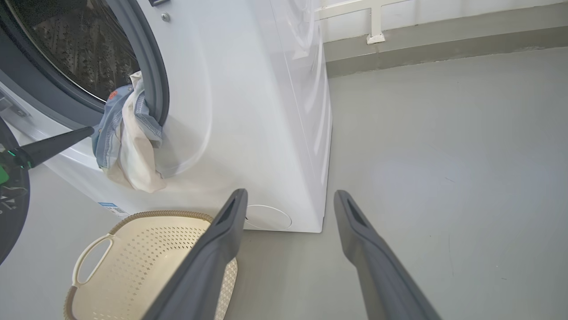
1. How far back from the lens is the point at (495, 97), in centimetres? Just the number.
60.9
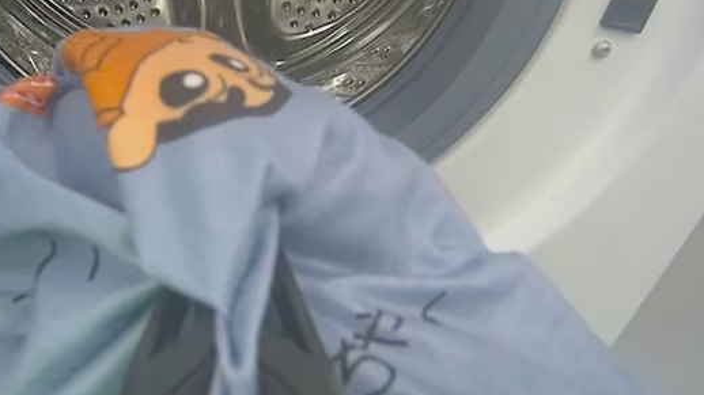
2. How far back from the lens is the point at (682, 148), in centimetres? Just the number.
37.8
